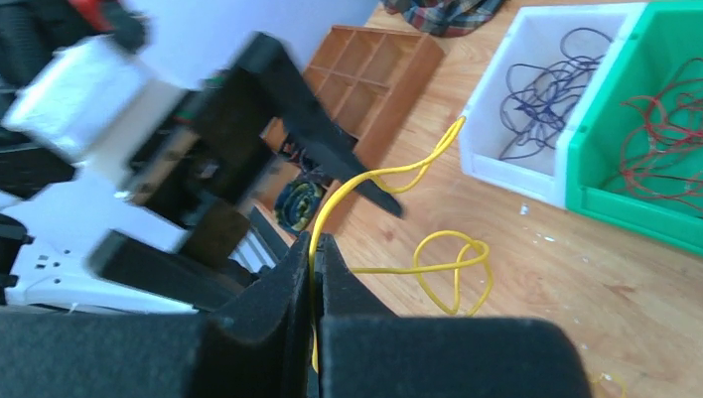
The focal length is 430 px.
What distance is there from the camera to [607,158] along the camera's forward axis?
38.1 centimetres

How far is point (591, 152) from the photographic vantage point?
14.34 inches

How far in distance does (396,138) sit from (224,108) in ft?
1.429

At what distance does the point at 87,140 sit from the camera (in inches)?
6.62

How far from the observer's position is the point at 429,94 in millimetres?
609

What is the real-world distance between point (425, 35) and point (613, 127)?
0.986ft

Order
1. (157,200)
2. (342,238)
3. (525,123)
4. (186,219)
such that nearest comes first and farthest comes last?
(157,200) < (186,219) < (525,123) < (342,238)

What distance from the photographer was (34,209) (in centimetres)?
67.3

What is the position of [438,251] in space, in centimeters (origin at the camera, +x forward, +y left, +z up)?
(50.0, -10.0, -6.0)

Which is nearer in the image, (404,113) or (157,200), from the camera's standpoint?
(157,200)

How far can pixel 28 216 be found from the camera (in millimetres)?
672

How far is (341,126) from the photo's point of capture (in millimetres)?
666

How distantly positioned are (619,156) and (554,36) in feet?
0.471

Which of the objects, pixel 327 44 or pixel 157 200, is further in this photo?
pixel 327 44

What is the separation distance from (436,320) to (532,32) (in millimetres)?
493

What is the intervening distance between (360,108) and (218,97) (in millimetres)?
490

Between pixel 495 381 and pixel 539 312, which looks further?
pixel 539 312

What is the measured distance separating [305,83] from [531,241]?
31.2 centimetres

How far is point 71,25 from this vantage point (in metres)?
0.193

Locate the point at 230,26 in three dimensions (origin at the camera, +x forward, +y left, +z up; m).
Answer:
(0.716, 0.208, 0.297)

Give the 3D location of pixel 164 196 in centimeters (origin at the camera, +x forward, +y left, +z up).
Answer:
(21.2, 9.5, 0.2)

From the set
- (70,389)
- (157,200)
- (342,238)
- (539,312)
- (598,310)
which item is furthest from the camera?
(342,238)

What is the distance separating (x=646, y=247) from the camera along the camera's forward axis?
1.198 feet
